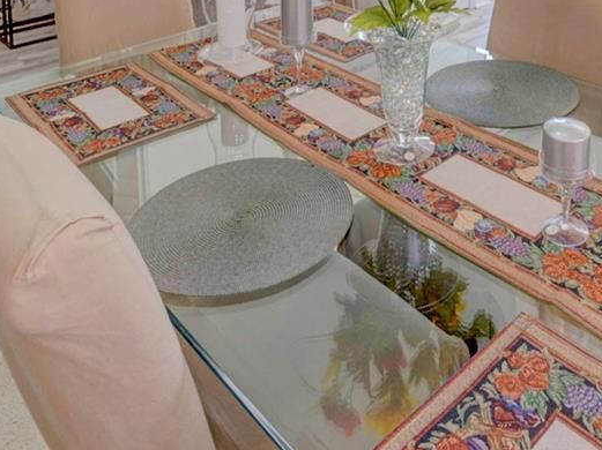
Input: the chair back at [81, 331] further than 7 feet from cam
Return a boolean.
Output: False
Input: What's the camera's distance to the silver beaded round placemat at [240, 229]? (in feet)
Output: From the lens, the silver beaded round placemat at [240, 229] is about 5.0 feet away.
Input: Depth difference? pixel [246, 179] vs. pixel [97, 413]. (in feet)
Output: Along the depth axis, pixel [246, 179] lies beyond pixel [97, 413] by 2.0 feet.
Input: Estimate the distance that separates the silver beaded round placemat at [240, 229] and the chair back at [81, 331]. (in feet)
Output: A straight line from the silver beaded round placemat at [240, 229] to the chair back at [81, 331] would be 1.8 feet long.
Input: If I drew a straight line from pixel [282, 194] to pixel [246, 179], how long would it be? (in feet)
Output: Measured point to point, pixel [282, 194] and pixel [246, 179] are 0.3 feet apart.
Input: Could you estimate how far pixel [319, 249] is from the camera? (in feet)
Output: Seen from the camera, pixel [319, 249] lies at a depth of 4.8 feet.
